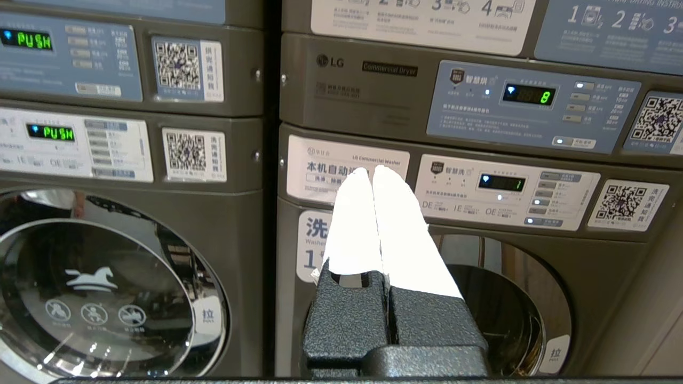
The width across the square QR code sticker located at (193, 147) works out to 9.8cm.
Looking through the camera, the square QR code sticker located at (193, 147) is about 56.5cm away.
